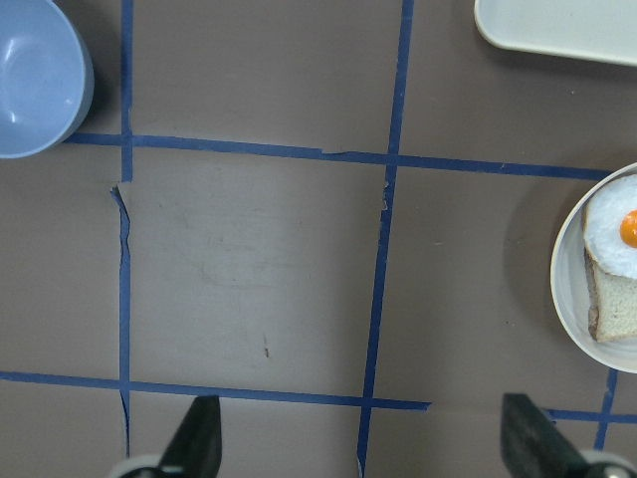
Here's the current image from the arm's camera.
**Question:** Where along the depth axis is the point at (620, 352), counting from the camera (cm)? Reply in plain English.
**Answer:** Relative to the camera, the point at (620, 352) sits at a depth of 43.2 cm.

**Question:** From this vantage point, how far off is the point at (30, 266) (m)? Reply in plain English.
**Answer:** From the viewpoint of this photo, the point at (30, 266) is 0.434 m away.

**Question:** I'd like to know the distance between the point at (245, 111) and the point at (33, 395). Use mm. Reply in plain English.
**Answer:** A string stretched from the point at (245, 111) to the point at (33, 395) would measure 349 mm.

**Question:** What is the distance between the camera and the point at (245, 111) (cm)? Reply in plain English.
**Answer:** From where the picture was taken, the point at (245, 111) is about 41.1 cm away.

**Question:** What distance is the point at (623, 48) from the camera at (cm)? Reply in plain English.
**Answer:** The depth of the point at (623, 48) is 39.9 cm.

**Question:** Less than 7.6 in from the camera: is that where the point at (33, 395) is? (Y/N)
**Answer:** N

